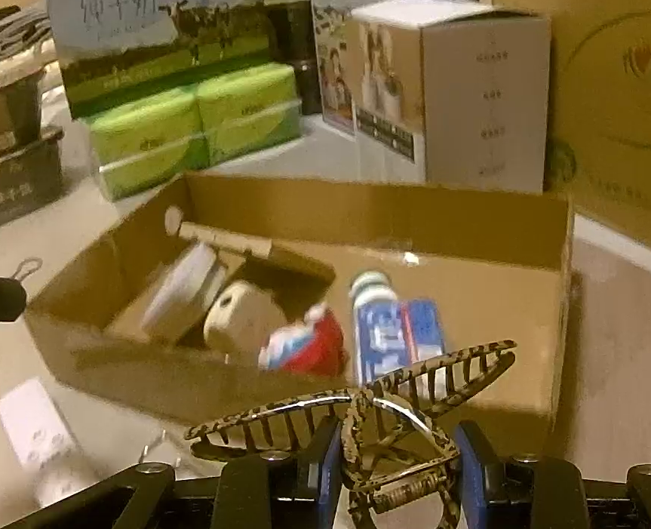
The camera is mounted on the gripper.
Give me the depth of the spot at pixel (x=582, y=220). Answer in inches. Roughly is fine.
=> 19 inches
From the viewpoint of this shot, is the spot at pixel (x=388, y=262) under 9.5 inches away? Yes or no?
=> no
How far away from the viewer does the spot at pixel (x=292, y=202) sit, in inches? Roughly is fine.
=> 19 inches
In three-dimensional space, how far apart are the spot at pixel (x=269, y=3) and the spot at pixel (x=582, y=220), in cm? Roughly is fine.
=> 49 centimeters
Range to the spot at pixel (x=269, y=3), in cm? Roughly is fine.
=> 70 centimeters
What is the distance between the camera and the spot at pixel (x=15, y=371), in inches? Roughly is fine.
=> 15 inches
